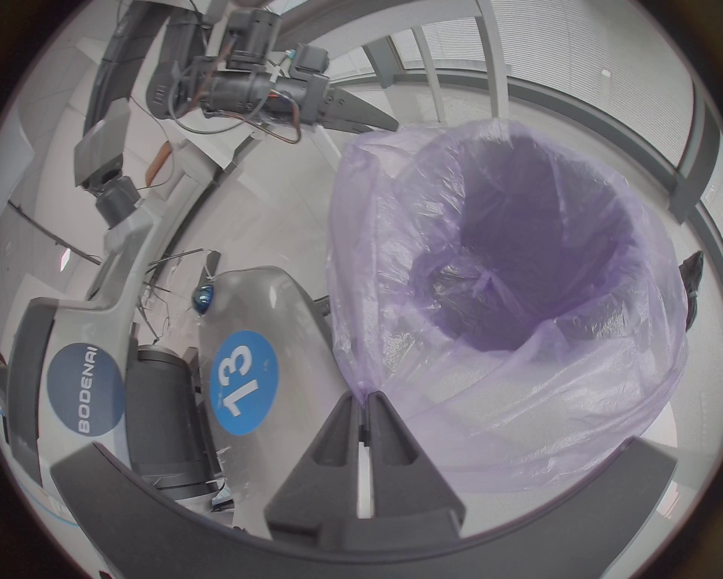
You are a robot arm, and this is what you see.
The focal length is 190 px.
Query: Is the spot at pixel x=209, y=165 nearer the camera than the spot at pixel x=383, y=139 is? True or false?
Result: False
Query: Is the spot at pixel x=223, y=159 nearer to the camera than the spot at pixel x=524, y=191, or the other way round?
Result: The spot at pixel x=524, y=191
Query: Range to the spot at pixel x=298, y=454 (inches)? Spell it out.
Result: Five inches
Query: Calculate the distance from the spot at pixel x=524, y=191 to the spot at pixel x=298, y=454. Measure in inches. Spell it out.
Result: Thirteen inches
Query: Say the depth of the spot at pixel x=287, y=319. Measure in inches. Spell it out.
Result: Eight inches
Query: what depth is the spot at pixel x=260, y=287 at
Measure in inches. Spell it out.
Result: Eight inches
